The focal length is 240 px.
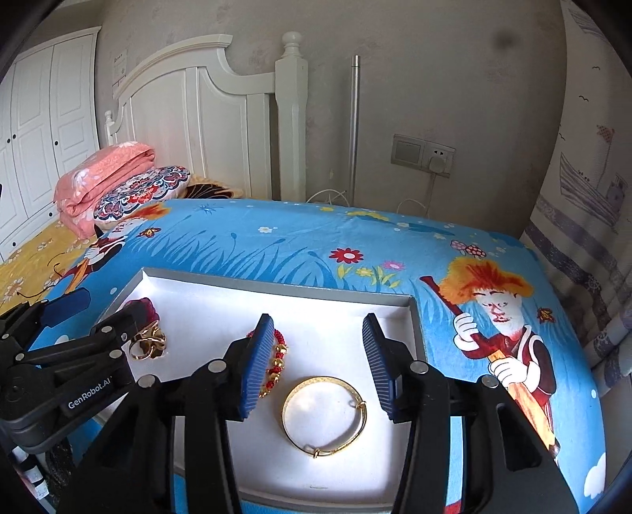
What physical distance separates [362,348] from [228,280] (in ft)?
0.45

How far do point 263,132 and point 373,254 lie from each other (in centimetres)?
60.1

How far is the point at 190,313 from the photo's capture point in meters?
0.21

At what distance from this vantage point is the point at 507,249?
0.33 metres

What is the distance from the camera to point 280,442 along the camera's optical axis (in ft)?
0.43

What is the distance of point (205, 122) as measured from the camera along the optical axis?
2.419ft

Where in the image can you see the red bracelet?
[277,358]

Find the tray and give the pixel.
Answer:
[316, 475]

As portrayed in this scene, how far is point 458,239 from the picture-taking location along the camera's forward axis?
345 millimetres

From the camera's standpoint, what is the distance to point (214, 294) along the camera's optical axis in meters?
0.23

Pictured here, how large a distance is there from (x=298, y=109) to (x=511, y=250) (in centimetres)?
63.1

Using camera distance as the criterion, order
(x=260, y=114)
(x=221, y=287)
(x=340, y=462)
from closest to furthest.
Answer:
(x=340, y=462)
(x=221, y=287)
(x=260, y=114)

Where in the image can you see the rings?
(148,342)

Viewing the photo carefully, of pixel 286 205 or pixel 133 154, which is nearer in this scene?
pixel 286 205

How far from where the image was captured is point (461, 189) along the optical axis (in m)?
0.58

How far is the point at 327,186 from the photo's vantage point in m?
0.76

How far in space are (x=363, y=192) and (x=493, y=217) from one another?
41.0cm

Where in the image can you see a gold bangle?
(325, 416)

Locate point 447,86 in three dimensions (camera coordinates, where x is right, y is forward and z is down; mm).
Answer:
(337, 445, -454)

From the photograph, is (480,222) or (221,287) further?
(480,222)

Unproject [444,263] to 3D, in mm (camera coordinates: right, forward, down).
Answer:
(170, 295, 2)
